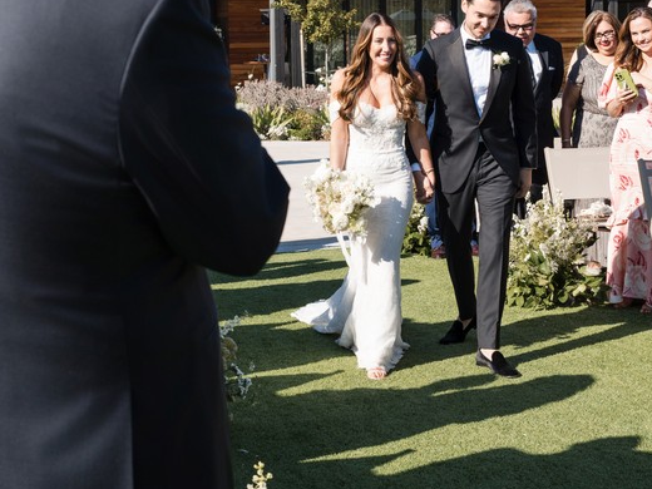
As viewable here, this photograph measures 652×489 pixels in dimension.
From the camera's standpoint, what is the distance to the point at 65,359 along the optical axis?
159 centimetres

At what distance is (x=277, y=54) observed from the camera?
24.7m

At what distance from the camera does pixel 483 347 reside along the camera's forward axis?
675 cm

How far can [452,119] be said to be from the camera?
6937 millimetres

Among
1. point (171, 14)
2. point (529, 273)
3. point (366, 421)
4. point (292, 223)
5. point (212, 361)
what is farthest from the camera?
point (292, 223)

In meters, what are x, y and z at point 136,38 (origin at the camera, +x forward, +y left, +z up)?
(1.45, 0.26, 0.28)

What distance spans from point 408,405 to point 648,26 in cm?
392

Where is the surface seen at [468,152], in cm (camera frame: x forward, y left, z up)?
(688, -90, 58)

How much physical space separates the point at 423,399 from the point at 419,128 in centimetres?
185

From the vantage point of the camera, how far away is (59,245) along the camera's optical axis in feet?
5.04

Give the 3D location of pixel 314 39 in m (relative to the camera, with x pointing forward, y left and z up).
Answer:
(23.64, 0.26, 4.48)

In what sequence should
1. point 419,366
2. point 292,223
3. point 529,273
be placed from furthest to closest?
1. point 292,223
2. point 529,273
3. point 419,366

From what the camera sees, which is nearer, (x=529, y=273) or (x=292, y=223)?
(x=529, y=273)

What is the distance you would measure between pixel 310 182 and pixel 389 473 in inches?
94.7

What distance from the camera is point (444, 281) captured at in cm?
940

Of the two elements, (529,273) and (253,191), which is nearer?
(253,191)

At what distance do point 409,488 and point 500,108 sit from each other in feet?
9.34

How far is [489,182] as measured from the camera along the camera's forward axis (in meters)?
6.79

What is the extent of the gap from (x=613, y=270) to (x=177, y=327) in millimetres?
7187

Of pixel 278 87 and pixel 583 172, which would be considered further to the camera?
pixel 278 87

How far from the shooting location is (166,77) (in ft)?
4.86

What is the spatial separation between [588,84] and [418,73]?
2614mm

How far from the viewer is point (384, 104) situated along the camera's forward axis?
6.95m
